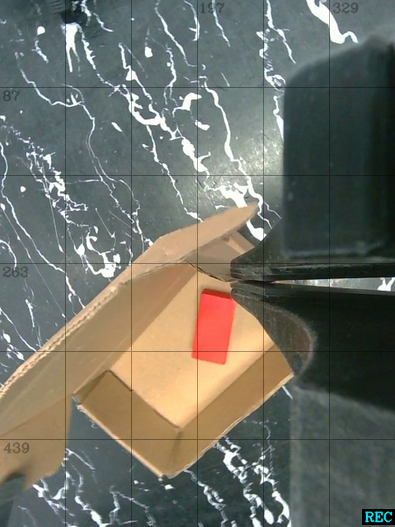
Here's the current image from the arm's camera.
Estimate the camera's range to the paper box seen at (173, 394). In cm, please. 29.3
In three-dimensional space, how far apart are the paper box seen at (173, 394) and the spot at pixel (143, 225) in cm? 15.4
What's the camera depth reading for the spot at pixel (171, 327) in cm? 28.0
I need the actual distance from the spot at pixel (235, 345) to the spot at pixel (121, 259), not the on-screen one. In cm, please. 12.1
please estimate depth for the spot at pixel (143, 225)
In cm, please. 27.1
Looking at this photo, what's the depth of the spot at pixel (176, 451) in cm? 27.8
